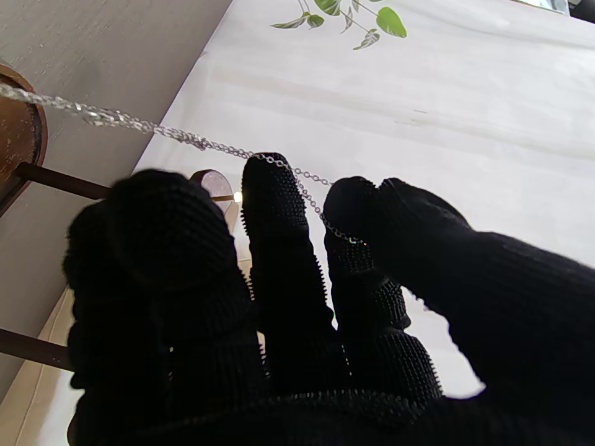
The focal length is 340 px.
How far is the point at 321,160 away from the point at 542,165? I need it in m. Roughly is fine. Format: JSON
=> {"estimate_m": 0.43}
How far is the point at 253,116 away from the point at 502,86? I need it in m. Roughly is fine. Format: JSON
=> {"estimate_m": 0.54}
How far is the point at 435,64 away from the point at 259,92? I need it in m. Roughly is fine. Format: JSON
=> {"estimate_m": 0.39}
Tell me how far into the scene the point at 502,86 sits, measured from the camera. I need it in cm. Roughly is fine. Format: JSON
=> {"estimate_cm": 73}
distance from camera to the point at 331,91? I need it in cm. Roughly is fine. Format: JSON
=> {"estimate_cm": 67}
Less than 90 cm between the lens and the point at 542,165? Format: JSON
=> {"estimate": true}
